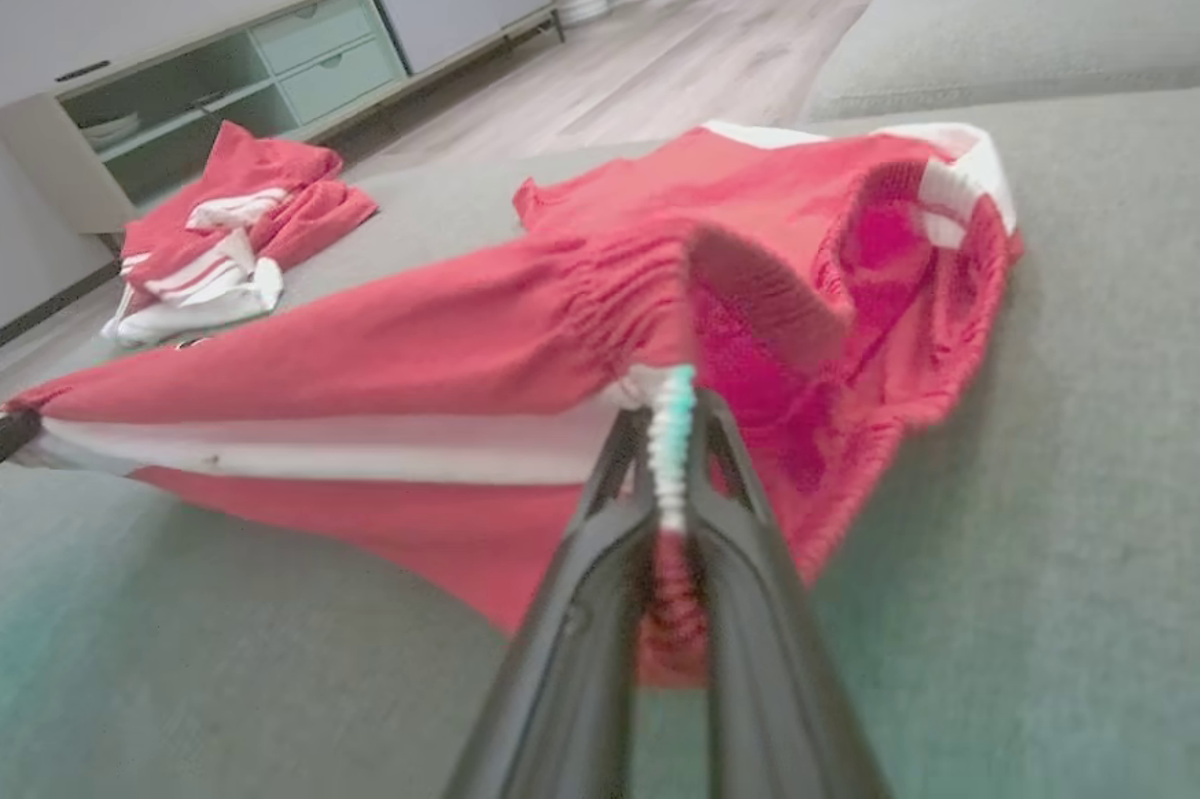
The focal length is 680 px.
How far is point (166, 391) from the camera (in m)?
0.199
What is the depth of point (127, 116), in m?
1.744
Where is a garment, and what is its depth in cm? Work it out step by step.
Location: (264, 210)
Edge pixels: (117, 340), (320, 148)
Size in pixels = √((320 - 117)² + (340 - 148)²) = 279 px
Actual size ≈ 19.6 cm
Distance from the camera = focal length × actual size / size in pixels = 680 × 19.6 / 279 = 47.8 cm
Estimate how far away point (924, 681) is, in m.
0.145
